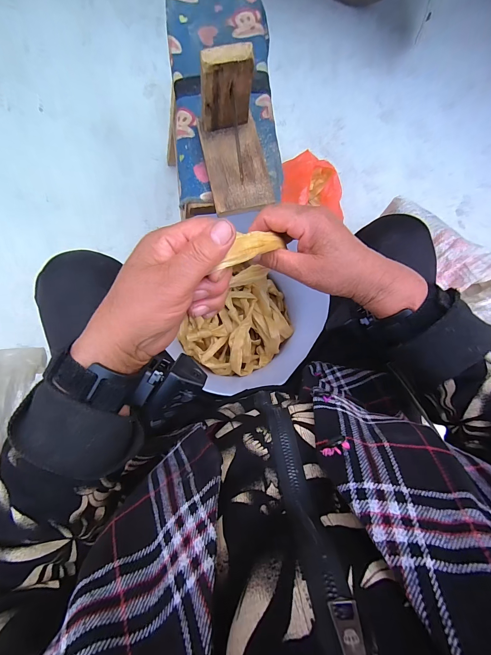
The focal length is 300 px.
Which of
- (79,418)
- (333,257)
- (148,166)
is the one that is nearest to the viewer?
(79,418)

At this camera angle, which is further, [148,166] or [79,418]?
[148,166]

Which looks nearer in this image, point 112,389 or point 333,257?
point 112,389

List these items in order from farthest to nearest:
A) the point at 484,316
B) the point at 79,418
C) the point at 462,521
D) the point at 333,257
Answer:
1. the point at 484,316
2. the point at 333,257
3. the point at 79,418
4. the point at 462,521

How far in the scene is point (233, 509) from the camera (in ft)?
0.625

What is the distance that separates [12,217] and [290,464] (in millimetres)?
953

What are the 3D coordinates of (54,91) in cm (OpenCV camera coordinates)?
(-52.2, -64.3, 82.2)

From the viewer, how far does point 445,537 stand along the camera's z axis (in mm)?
150

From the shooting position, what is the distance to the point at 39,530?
0.628 feet

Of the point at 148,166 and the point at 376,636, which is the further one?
the point at 148,166

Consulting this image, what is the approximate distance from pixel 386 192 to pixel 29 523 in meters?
1.034

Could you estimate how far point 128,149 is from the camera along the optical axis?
32.51 inches

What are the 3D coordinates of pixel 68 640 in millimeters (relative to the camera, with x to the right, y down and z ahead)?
(-83, 147, 140)

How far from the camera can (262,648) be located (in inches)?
5.17

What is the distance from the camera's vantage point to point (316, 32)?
90.5 cm

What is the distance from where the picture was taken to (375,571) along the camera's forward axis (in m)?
0.146

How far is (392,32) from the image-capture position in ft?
3.032

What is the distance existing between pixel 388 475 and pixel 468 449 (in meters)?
0.140

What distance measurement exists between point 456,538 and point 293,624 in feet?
0.292

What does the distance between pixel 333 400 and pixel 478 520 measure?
11.7cm

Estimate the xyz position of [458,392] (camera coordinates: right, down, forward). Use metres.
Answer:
(0.180, 0.055, 0.255)

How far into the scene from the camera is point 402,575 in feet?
0.447

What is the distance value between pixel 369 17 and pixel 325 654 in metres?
1.390
